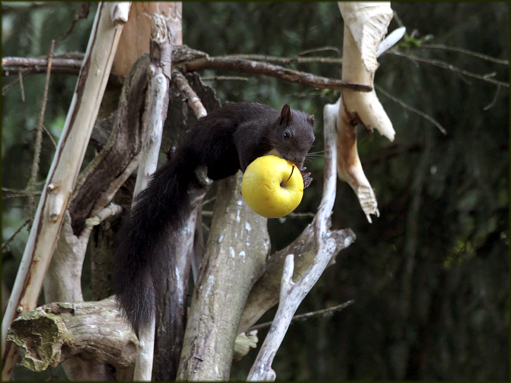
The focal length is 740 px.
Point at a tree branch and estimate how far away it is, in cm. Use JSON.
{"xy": [272, 72], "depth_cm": 89.6}
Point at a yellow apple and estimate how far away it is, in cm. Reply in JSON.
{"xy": [272, 186], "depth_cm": 71.3}
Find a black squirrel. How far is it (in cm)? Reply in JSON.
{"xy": [176, 180], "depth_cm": 89.2}
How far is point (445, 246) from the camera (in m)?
1.19
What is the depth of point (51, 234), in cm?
84.5
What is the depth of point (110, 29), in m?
0.88
